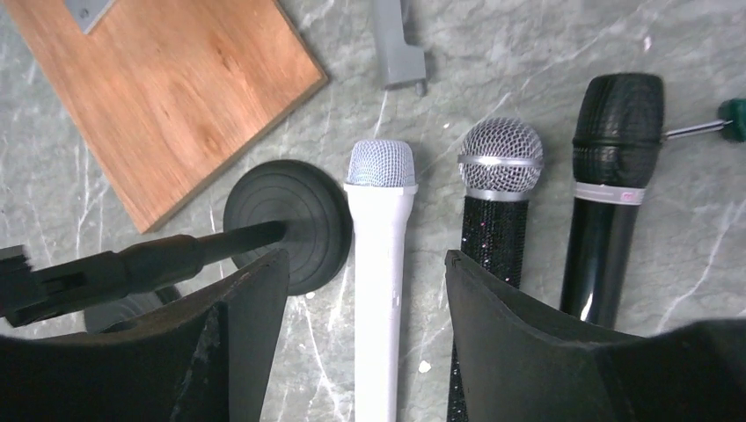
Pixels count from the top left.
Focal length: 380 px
How far laterally do the gripper fingers have to travel to be aligned with the microphone near <618, 138>?

right 13.5 centimeters

What's the remaining forward stroke to the microphone near <618, 138>?

8.1 centimeters

